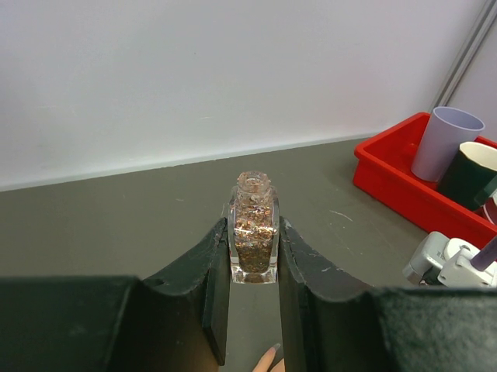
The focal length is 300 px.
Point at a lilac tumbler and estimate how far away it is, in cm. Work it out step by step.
Position in the image: (451, 127)
Edges: (432, 180), (462, 111)
Size in the image = sqrt((462 - 432)^2 + (180 - 111)^2) = 75 px
Actual size: about 14.2 cm
Distance = focal length * actual size / size in the image = 300 * 14.2 / 75 = 56.8 cm
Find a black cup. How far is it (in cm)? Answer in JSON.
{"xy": [468, 182], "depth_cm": 48.0}
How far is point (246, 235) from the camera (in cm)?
12.0
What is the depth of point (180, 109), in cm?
53.5
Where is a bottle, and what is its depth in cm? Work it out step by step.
Position in the image: (254, 211)
Edges: (253, 171), (253, 282)
Size in the image = 282 - 171 = 111 px
Actual size: about 4.7 cm
Distance = focal length * actual size / size in the image = 300 * 4.7 / 111 = 12.7 cm
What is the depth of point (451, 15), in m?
0.647
